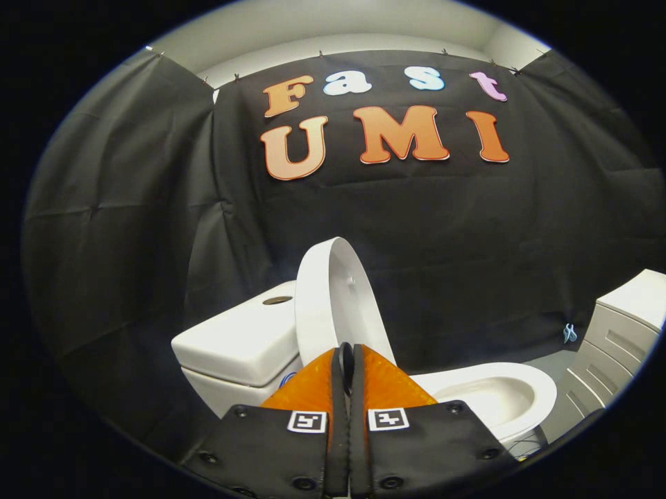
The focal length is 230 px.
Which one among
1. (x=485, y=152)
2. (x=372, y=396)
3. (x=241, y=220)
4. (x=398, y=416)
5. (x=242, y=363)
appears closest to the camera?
(x=398, y=416)

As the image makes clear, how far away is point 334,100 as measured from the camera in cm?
90.3

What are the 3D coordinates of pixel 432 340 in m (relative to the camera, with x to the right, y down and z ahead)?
(0.464, 0.493, 0.918)

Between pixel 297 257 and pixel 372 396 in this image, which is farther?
pixel 297 257

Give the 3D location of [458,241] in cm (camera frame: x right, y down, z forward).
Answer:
(52.5, -4.4, 85.6)

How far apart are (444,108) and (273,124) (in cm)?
85.9

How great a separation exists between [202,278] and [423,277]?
0.987 meters

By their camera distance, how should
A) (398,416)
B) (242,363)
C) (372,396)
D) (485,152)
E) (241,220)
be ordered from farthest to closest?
(241,220) > (485,152) > (242,363) > (372,396) > (398,416)

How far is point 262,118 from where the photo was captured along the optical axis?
0.994 m

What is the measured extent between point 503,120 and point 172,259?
69.06 inches

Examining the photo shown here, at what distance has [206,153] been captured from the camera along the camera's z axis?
956 mm

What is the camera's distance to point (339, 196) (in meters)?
0.955

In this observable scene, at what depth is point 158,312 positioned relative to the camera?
2.350 feet

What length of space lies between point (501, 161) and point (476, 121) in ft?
0.863

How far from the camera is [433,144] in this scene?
32.71 inches

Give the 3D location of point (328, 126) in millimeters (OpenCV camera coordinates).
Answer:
(-33, -664, 924)

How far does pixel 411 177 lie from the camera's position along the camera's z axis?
2.863ft

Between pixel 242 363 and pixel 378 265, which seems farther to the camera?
pixel 378 265

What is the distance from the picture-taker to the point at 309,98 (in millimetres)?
928

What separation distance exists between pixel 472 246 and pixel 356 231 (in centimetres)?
51.0

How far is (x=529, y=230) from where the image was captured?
0.762 metres

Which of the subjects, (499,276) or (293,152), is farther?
(293,152)

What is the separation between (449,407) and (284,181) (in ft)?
3.551
